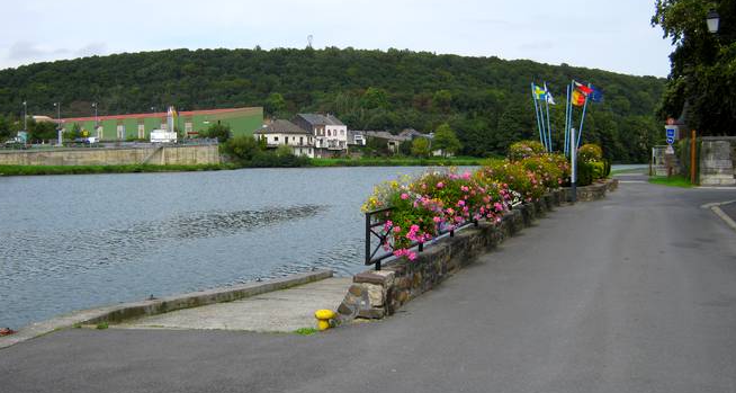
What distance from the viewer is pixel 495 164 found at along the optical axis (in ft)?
64.7

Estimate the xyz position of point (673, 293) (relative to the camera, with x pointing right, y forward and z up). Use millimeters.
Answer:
(4067, 10109, -1288)

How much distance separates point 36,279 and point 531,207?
13228mm

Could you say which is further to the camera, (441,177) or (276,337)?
(441,177)

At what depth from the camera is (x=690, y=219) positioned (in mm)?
20490

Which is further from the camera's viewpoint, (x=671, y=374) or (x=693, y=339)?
(x=693, y=339)

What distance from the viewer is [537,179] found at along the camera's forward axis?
21264mm

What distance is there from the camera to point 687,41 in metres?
34.8

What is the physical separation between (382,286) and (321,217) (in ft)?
98.8

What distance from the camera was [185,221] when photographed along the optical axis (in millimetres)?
39164

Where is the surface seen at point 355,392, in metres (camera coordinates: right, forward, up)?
(-0.10, 6.06, -1.55)

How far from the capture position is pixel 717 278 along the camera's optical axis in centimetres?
1121

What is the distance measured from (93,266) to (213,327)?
15.6m

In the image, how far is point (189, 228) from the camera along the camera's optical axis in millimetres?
35340

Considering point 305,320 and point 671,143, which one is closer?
point 305,320

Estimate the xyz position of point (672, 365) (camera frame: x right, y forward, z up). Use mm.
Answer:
(2647, 6604, -1468)

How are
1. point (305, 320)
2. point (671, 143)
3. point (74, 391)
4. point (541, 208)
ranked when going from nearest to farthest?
point (74, 391) → point (305, 320) → point (541, 208) → point (671, 143)

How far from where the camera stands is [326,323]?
8.37 metres

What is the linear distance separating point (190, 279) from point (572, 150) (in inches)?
524

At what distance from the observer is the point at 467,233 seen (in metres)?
13.2

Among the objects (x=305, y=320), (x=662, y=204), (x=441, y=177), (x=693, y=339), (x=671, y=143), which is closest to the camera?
(x=693, y=339)

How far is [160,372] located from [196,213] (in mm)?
38161

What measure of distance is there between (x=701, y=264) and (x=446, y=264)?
452 cm
